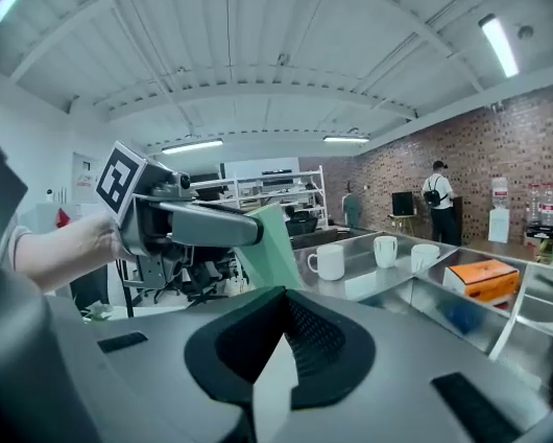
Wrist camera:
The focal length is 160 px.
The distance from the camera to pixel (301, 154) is 3.858 m.
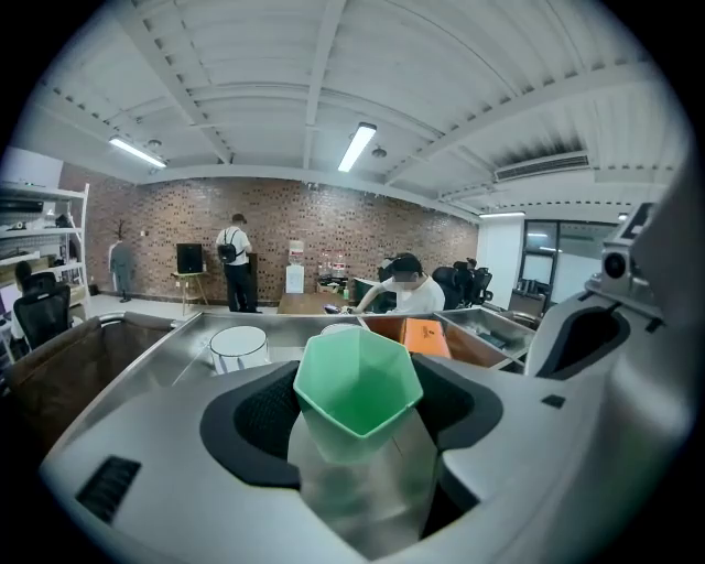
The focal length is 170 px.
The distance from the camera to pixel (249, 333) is 0.207 m.
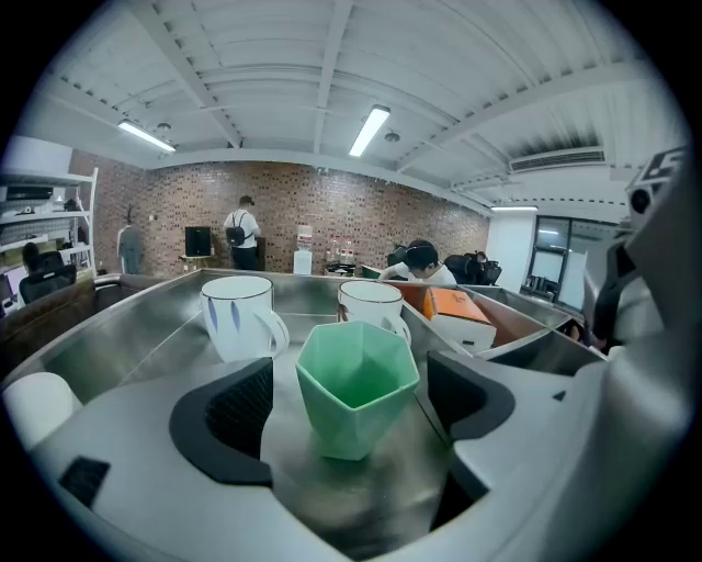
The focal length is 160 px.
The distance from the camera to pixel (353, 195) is 2.990 m.
